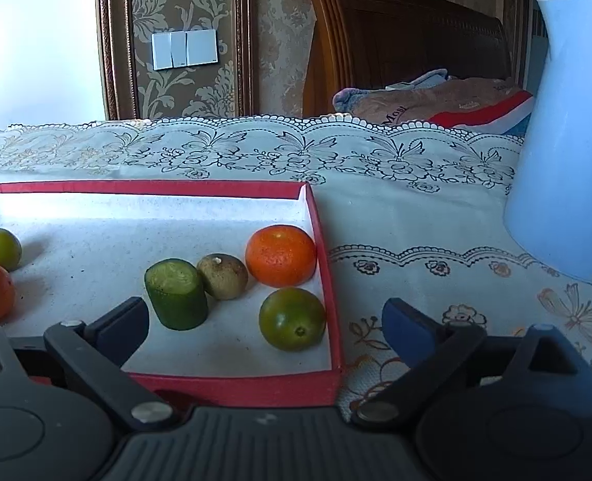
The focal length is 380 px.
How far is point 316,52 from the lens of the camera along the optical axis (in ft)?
3.53

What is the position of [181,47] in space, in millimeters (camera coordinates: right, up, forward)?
(-269, 459, 809)

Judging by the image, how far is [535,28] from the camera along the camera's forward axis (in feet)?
8.31

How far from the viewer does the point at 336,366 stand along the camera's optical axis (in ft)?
0.51

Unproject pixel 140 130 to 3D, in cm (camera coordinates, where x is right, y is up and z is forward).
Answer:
(-23.1, 16.3, 52.6)

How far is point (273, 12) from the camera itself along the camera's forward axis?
3.237 ft

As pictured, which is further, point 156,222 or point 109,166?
point 109,166

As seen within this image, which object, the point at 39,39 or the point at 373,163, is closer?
the point at 373,163

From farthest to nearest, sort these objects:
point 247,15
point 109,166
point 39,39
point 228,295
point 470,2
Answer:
point 470,2
point 247,15
point 39,39
point 109,166
point 228,295

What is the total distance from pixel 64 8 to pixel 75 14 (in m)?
0.03

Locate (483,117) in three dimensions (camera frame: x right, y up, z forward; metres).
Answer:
(0.651, 0.406, 1.167)

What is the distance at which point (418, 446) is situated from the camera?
0.05m

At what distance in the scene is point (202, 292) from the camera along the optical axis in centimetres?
20.7

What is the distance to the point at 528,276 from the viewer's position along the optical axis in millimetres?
254

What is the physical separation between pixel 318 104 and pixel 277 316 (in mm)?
1064

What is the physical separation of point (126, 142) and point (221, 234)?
0.29 meters

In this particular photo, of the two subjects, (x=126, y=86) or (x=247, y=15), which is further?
(x=247, y=15)

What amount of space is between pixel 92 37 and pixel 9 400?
87.8cm

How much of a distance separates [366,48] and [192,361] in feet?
3.91

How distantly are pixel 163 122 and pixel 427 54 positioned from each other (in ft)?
4.18

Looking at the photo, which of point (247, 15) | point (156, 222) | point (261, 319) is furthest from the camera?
point (247, 15)

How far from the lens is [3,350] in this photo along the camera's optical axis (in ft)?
0.21

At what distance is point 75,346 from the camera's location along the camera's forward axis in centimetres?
7.3
